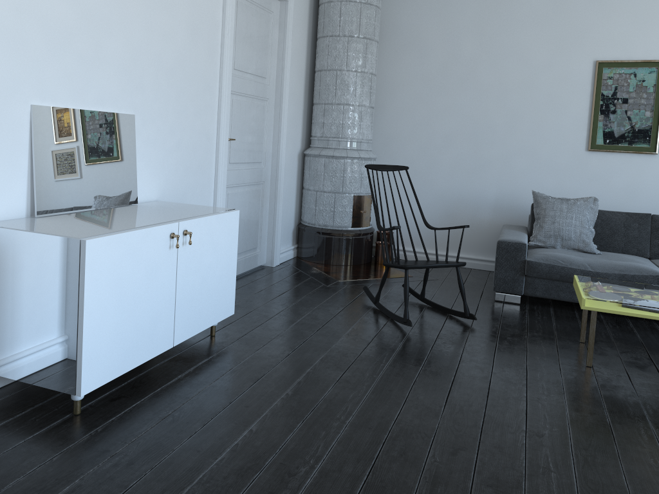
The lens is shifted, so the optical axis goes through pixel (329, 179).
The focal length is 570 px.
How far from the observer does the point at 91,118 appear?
2.86 meters

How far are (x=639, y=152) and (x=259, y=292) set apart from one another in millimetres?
3522

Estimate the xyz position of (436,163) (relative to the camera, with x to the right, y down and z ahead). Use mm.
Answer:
(1059, -163, 5633)

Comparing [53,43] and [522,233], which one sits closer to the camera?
[53,43]

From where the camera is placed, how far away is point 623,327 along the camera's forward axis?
3915 mm

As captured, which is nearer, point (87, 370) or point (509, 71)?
point (87, 370)

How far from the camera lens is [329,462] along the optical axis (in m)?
2.06

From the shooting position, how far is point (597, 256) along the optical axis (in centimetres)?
448

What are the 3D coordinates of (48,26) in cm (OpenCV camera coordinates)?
(-128, -70, 258)

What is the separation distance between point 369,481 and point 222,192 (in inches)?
100.0

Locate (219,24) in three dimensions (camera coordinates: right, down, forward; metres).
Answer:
(-0.77, -1.08, 3.96)

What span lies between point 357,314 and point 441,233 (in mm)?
2060

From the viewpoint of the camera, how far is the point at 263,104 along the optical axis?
483cm

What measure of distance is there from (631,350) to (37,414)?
324 cm

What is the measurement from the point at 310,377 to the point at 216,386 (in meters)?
0.46

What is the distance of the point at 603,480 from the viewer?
204 centimetres

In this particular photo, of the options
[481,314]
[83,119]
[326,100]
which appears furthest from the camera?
[326,100]

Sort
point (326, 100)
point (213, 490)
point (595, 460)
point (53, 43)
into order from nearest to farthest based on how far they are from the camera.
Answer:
point (213, 490) < point (595, 460) < point (53, 43) < point (326, 100)

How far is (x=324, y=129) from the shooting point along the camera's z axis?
5.36 metres

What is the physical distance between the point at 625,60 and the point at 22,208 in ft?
15.9

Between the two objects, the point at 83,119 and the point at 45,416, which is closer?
the point at 45,416

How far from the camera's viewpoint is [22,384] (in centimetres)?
251

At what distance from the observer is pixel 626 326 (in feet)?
13.0
